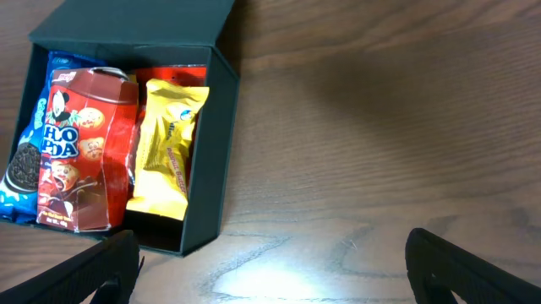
Input: Sideways distance, fingertips to the blue Oreo pack located at 21,176? Measure in cm. Use signs: + is right.
Output: -22.3
Input: Which way, and how far, should the hand shift sideways to be centered on the yellow packet located at 175,101? Measure in cm. Count right as positive.
Output: -8.0
Input: Please report the distance between the lens and the yellow packet located at 175,101. Measure in cm.
Output: 23.3
Input: What's the approach distance from the fingertips to the blue Oreo pack located at 21,176? Measure in cm.
Output: 13.9
